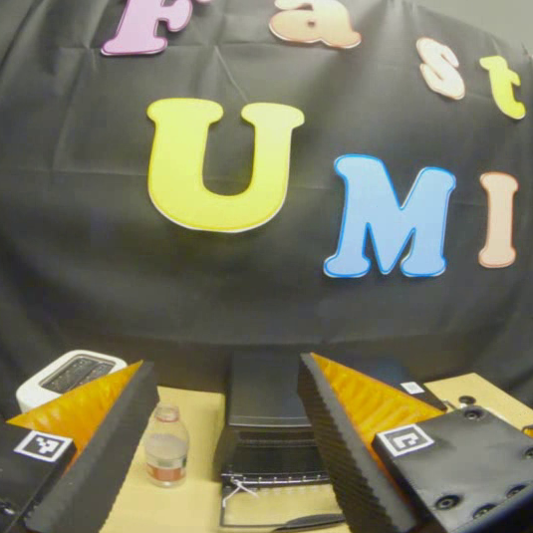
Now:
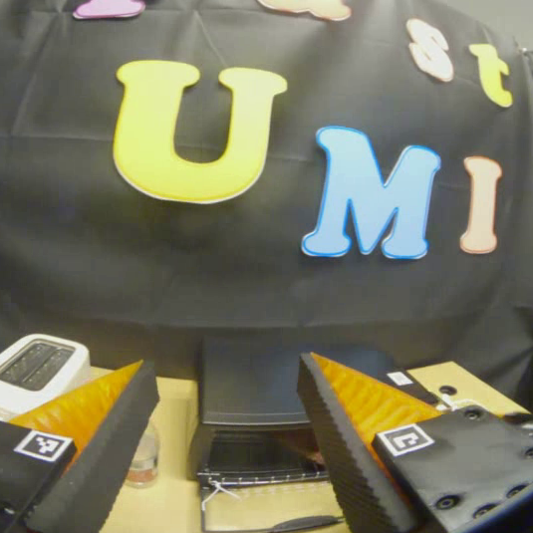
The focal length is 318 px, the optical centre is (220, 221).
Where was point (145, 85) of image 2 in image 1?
[174, 123]
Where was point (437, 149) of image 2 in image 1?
[452, 169]
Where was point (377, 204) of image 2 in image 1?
[394, 226]
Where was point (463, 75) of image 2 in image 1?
[475, 90]
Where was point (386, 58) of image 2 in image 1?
[397, 81]
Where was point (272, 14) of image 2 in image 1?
[287, 46]
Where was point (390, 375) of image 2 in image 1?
[403, 384]
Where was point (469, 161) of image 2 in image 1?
[485, 178]
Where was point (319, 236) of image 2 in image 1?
[340, 259]
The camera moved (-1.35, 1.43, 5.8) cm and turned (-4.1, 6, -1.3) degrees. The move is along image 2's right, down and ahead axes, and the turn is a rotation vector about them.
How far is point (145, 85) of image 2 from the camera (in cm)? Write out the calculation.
Same point in image 1: (174, 123)
Lens distortion: too large to triangulate
Depth ~ 60.0 cm
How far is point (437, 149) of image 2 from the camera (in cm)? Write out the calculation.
Same point in image 1: (452, 169)
Lens distortion: too large to triangulate
Depth ~ 68.1 cm
